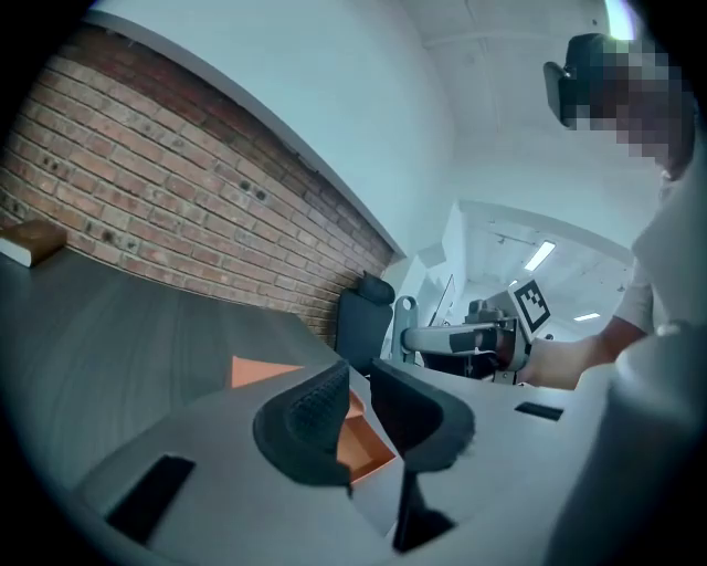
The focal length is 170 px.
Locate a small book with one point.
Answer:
(32, 242)

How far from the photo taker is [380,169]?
772 millimetres

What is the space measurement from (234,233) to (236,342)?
387 mm

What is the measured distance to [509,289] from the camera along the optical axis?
0.14m

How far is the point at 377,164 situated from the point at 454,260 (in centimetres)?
260.8

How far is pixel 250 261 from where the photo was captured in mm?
605

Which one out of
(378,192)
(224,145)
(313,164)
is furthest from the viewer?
(378,192)

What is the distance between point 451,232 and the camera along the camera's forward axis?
1.30 meters

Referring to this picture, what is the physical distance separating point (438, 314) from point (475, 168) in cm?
178.5

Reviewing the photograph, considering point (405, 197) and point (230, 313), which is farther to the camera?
point (405, 197)

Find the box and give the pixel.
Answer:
[365,441]

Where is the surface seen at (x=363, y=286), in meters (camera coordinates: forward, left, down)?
(0.986, -0.059, 0.041)

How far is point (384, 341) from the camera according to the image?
129.8 centimetres

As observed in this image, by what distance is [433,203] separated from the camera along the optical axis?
1265 millimetres

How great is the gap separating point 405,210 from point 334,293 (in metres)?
0.73

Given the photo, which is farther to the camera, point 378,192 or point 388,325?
point 388,325

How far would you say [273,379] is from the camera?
75 millimetres

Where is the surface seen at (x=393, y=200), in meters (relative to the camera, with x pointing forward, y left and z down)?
(0.934, -0.239, -0.477)

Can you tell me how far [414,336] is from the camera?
0.16m
